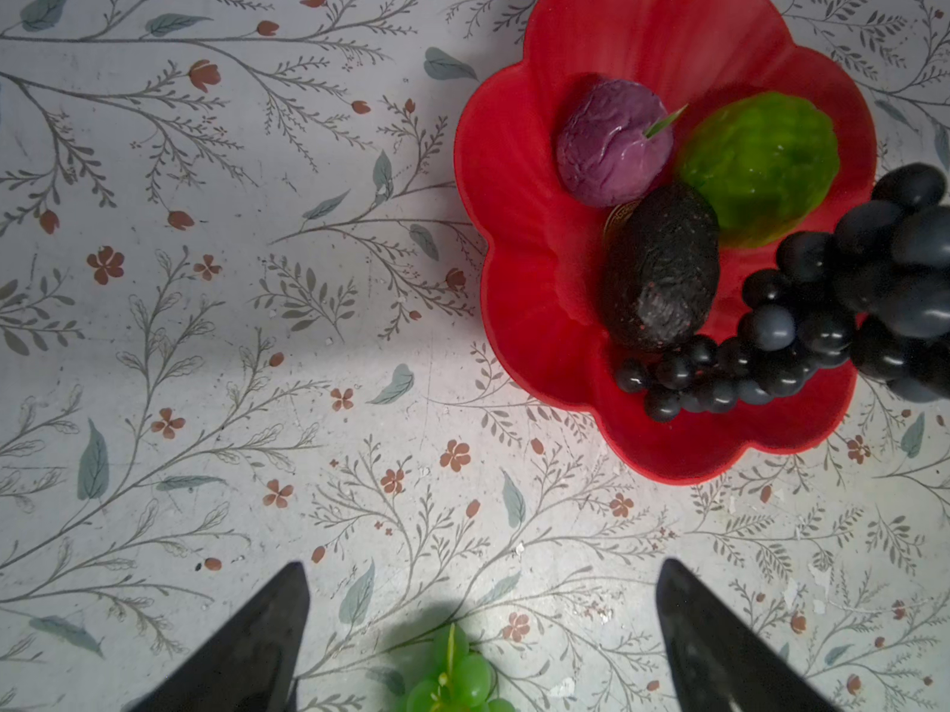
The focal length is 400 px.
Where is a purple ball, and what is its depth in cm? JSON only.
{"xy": [609, 160], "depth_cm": 20.1}
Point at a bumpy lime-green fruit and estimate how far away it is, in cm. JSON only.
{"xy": [756, 157], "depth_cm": 19.8}
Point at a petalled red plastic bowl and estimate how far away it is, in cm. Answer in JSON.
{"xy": [713, 51], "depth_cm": 23.6}
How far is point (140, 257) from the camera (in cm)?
20.2
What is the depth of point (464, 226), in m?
0.235
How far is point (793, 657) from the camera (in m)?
0.258
